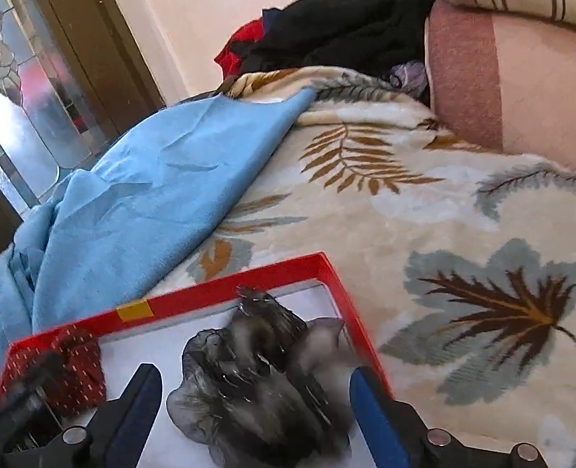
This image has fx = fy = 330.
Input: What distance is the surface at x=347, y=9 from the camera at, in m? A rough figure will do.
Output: 0.49 metres.
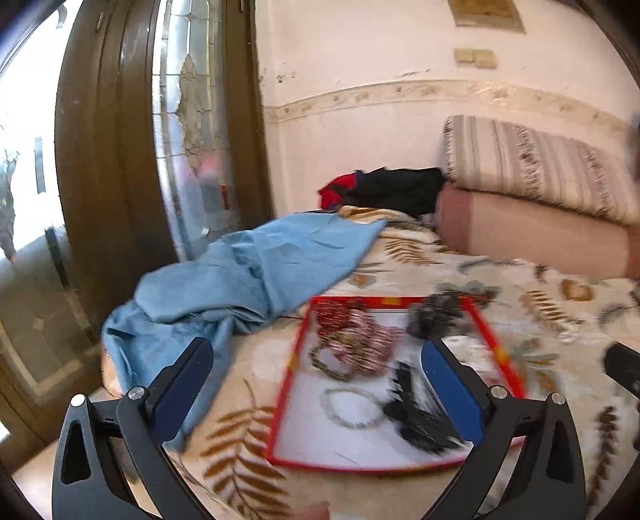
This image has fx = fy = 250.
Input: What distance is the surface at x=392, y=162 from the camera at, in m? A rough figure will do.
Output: 0.94 metres.
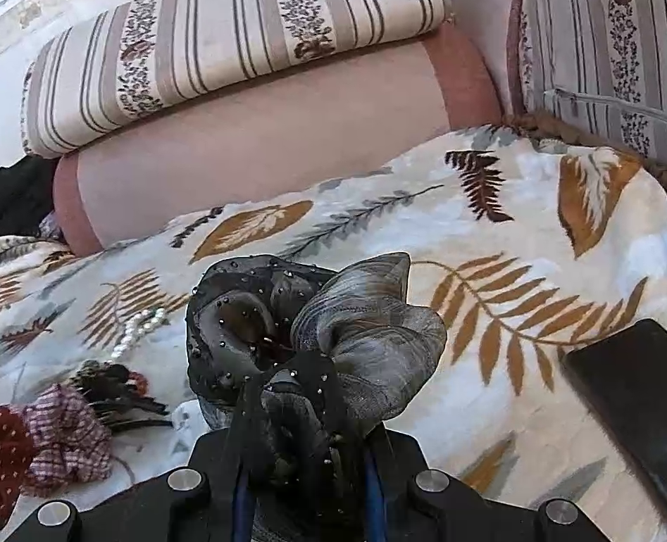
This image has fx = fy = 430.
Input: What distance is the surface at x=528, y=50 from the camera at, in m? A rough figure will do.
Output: 0.55 metres.
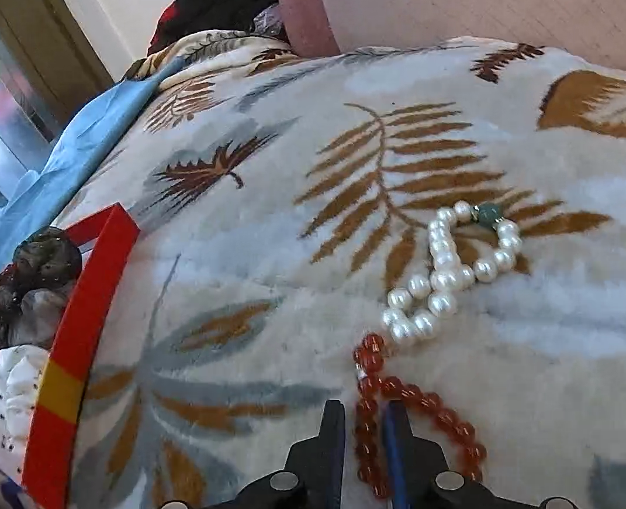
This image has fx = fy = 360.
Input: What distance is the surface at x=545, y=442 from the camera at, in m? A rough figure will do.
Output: 0.08 metres.
